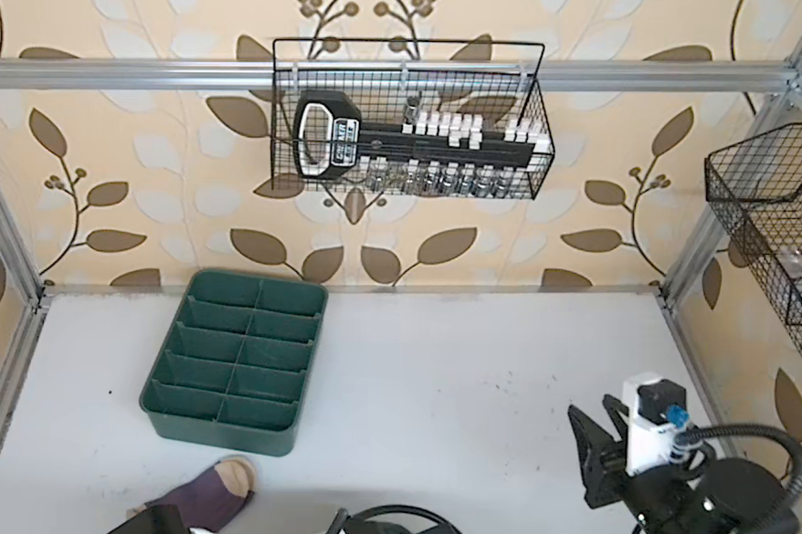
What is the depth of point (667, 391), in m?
0.579
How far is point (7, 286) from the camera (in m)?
1.208
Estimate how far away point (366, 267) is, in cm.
123.5
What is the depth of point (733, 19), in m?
0.892
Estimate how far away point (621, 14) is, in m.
0.882
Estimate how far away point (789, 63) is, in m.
0.926
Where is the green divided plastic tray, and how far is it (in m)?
(233, 363), 1.038 m
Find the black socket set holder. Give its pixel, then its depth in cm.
(427, 151), 84.7 cm
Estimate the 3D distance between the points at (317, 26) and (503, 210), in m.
0.442
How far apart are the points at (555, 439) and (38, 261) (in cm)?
94.8
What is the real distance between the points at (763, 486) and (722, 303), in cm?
74.8
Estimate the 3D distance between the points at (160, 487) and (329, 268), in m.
0.503
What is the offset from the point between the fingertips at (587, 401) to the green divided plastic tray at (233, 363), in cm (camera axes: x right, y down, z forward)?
-41.1, -3.7, 33.0
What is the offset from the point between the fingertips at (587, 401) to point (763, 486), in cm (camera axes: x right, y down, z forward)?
5.6, 5.4, -19.1
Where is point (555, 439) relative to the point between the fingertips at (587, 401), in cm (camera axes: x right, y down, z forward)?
8.6, 8.0, 32.9
